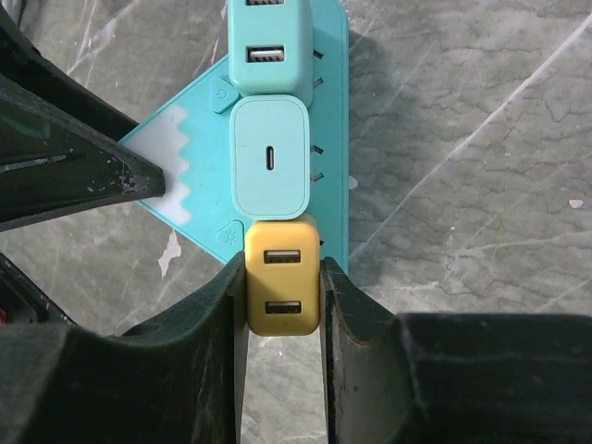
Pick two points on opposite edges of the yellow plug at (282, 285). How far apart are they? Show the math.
Real span: about 4.2 cm
Opposite edges: (282, 221), (282, 336)
Apparent span = 336 - 221 = 115 px
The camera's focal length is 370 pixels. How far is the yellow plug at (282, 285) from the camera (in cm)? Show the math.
Depth = focal length * real span / apparent span = 370 * 4.2 / 115 = 13.5 cm
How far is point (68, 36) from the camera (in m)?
0.305
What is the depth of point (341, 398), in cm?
8.8
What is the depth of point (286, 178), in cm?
12.5
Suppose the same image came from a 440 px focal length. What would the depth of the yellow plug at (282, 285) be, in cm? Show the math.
Depth = focal length * real span / apparent span = 440 * 4.2 / 115 = 16.1 cm
